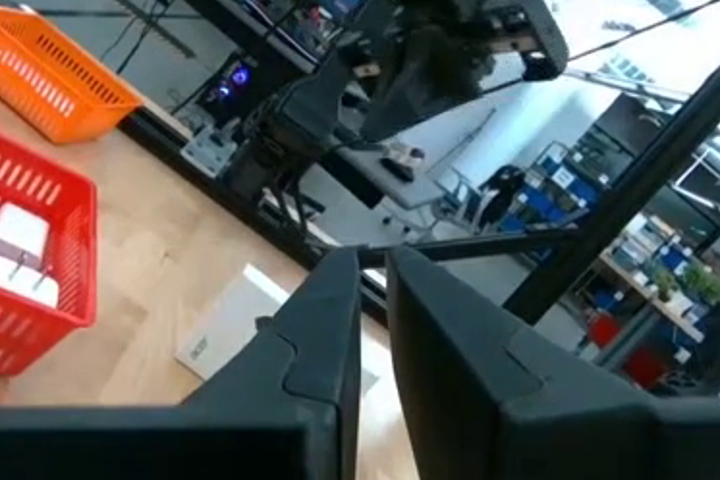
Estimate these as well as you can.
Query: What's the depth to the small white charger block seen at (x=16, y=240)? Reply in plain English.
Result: From the look of it, the small white charger block seen at (x=16, y=240) is 14.1 inches from the camera.
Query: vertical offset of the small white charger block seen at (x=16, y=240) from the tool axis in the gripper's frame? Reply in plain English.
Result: The up/down move of the end effector in its own frame that lines it up with the small white charger block seen at (x=16, y=240) is 4.4 inches down.
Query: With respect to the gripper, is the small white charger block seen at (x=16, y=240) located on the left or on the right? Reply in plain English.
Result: To grasp the small white charger block seen at (x=16, y=240), the jaws have to slide left.
